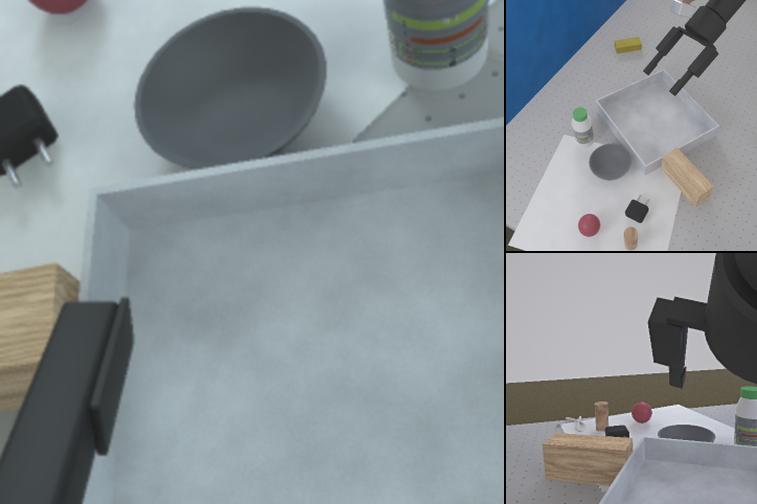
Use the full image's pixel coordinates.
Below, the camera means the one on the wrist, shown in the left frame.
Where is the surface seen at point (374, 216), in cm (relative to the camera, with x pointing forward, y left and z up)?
(29.6, -5.1, 1.5)

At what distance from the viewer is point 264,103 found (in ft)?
1.097

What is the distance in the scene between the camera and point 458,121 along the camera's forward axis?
0.309m

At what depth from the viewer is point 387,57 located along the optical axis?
13.07 inches

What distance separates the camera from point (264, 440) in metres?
0.269

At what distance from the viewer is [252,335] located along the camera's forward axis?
0.288 meters

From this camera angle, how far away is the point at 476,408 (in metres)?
0.254

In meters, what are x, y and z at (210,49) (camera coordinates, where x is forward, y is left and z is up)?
(0.346, 0.021, 0.101)

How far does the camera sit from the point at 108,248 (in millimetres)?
300

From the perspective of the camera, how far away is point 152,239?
0.320 meters

